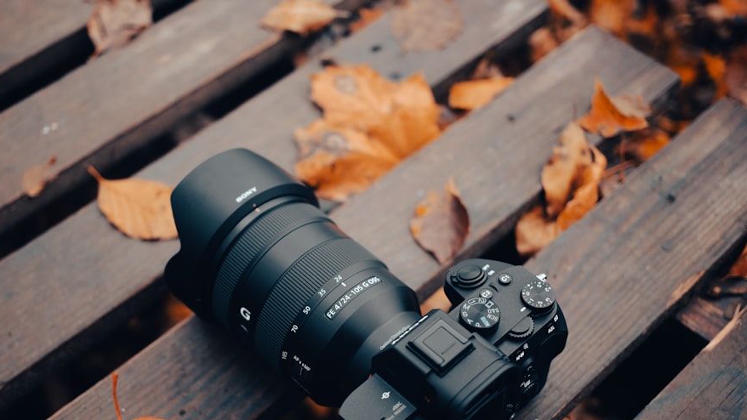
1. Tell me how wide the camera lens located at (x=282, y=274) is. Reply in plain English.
The camera lens located at (x=282, y=274): about 7.5 cm.
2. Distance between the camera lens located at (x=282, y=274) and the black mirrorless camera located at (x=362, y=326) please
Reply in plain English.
Close to 5.0 cm.
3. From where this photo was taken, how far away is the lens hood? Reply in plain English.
54.4 cm from the camera.
